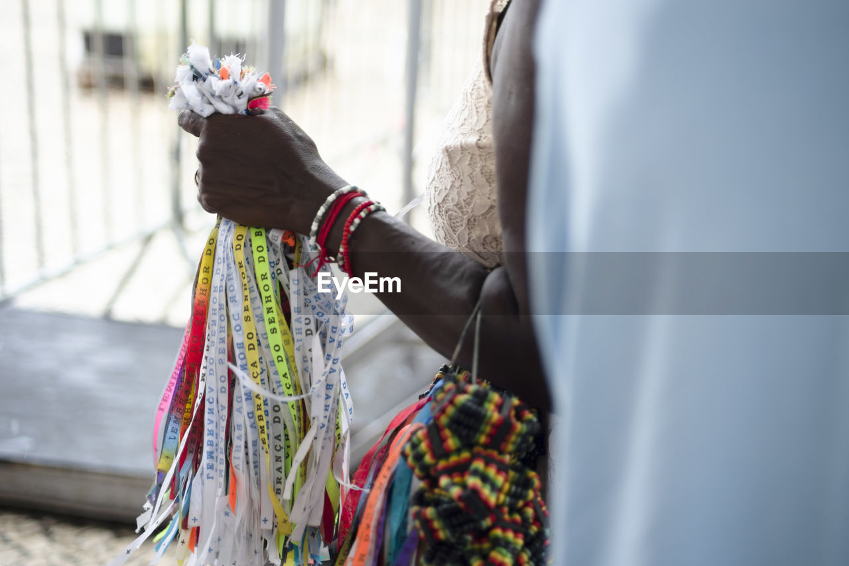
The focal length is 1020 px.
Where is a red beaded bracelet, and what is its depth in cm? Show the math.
Location: (351, 230)
Endpoints: (339, 266), (367, 200)
Size in the image = √((367 - 339)² + (266 - 200)²) = 72 px
Actual size ≈ 5.5 cm
Depth = focal length · actual size / size in the image = 1020 · 5.5 / 72 = 77.9 cm
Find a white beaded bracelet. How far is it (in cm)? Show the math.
Location: (327, 206)
Endpoints: (310, 238), (348, 185)
Size in the image = √((348 - 310)² + (238 - 185)²) = 65 px
Actual size ≈ 5.0 cm
Depth = focal length · actual size / size in the image = 1020 · 5.0 / 65 = 78.5 cm
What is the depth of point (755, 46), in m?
0.550
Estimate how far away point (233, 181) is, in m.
0.821
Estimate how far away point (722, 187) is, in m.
0.557
